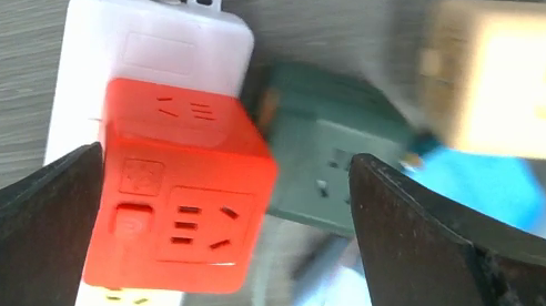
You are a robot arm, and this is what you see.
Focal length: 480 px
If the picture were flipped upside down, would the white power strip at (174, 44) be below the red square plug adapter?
yes

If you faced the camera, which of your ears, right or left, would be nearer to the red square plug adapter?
right

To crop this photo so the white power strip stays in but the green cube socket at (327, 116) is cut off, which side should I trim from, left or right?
right

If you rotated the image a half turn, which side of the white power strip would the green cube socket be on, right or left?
left

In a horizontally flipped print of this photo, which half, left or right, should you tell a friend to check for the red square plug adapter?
right

